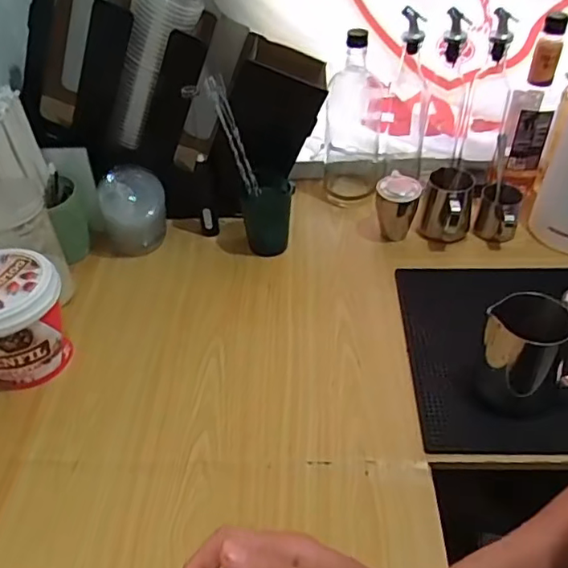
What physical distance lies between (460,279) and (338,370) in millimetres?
235

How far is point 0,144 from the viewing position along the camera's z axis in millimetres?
736

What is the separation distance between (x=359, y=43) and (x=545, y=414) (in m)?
0.536

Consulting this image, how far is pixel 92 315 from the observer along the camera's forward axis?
81.7 cm

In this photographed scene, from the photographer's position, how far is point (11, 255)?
69.9cm

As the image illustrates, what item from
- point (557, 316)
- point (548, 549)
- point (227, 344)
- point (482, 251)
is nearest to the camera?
point (548, 549)

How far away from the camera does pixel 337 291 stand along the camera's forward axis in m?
0.829

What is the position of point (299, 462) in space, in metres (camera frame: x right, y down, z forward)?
(0.016, 0.191, 0.627)

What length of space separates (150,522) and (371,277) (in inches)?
17.45

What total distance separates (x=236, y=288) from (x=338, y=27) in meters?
0.387

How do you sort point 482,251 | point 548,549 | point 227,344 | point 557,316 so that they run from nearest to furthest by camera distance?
1. point 548,549
2. point 557,316
3. point 227,344
4. point 482,251

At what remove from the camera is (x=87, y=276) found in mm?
857

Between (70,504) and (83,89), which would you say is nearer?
(70,504)

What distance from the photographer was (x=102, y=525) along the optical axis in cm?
58.5

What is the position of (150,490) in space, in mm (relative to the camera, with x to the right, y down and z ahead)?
(-139, 215, 609)

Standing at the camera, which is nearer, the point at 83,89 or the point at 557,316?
the point at 557,316

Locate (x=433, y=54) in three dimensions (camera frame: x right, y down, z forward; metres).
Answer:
(0.214, -0.328, 0.839)

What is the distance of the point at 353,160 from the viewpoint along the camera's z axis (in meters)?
0.991

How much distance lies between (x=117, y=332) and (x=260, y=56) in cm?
44.4

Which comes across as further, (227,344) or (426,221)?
(426,221)

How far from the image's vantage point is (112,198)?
2.856ft

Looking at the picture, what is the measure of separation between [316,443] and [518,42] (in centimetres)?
61.0

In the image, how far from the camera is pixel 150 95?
0.821m
